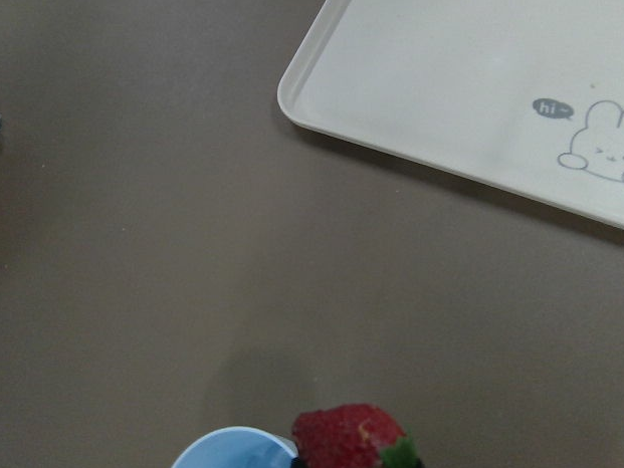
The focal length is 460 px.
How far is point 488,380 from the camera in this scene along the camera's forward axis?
0.28 metres

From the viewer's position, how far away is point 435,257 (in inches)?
12.51

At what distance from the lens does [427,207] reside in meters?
0.33

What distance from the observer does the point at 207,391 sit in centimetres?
31.5

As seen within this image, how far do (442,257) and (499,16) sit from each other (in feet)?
0.69

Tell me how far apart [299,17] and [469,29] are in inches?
5.81

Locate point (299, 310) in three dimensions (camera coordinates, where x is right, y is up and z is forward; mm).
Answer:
(-8, -53, 323)

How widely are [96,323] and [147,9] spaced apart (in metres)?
0.31

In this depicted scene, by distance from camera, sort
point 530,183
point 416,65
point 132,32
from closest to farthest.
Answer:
point 530,183, point 416,65, point 132,32

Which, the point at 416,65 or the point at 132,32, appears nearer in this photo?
the point at 416,65

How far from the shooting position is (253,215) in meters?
0.35

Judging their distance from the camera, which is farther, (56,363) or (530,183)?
(56,363)

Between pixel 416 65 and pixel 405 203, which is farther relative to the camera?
pixel 416 65

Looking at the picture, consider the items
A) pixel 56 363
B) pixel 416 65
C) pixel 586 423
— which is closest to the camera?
pixel 586 423

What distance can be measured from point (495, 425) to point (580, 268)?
0.372 feet

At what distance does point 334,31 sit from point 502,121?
16.3 cm

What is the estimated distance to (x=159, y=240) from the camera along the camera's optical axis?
36.3 cm

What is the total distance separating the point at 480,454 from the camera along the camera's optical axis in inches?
10.73

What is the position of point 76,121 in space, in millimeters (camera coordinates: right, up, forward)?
(-213, 103, 422)

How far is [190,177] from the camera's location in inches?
14.88

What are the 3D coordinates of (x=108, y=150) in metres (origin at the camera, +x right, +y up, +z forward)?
(-0.176, 0.073, 0.403)

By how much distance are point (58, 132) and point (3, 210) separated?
0.08 metres

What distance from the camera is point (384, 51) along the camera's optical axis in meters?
0.38
